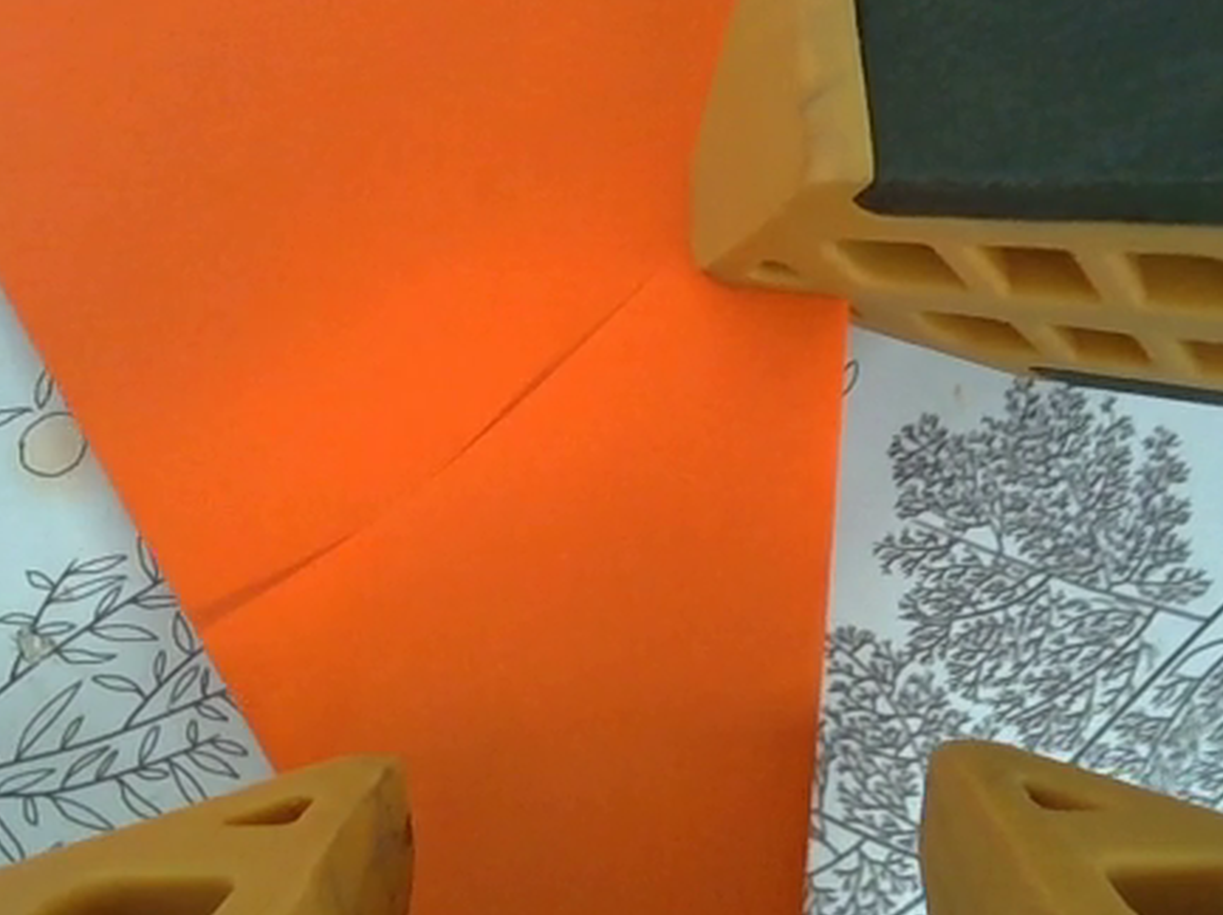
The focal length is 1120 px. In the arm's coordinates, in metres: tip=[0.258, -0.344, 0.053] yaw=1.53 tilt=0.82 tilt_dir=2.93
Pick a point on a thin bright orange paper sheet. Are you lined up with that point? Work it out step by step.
Thin bright orange paper sheet: at (306, 122)
Going straight down, the gripper lands at: (621, 804)
Error right in the picture ≈ -0.040 m
Error up in the picture ≈ 0.082 m
Picture right, in the arm's axes = (cos(yaw), sin(yaw)) = (cos(1.53), sin(1.53)) = (0.041, 0.999)
Picture up, in the arm's axes = (-sin(yaw), cos(yaw)) = (-0.999, 0.041)
Move = error right × picture right + error up × picture up = -0.040 × (0.041, 0.999) + 0.082 × (-0.999, 0.041) = (-0.084, -0.037) m
New position = tip + move = (0.258, -0.344) + (-0.084, -0.037) = (0.174, -0.381) m
Length of the move = √((-0.084)² + (-0.037)²) = 0.092 m
Lined up (within 0.02 m)? 0.092 ≥ 0.02, so no
